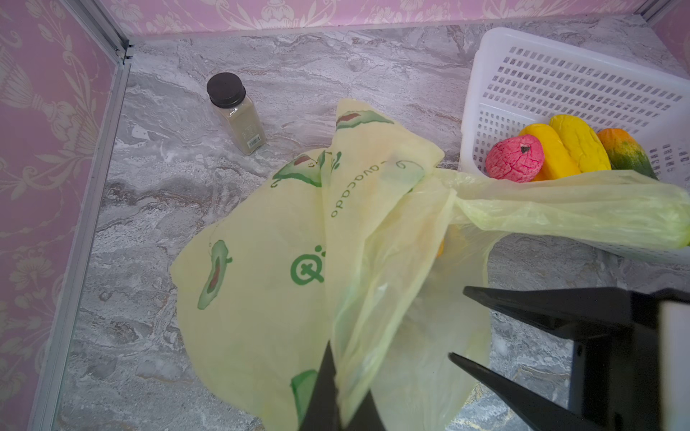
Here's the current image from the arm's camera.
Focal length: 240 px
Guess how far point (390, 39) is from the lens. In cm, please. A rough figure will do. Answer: 49 cm
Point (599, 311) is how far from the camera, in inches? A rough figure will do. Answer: 5 in
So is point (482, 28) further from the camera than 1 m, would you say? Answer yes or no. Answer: No
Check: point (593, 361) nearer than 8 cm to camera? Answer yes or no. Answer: No
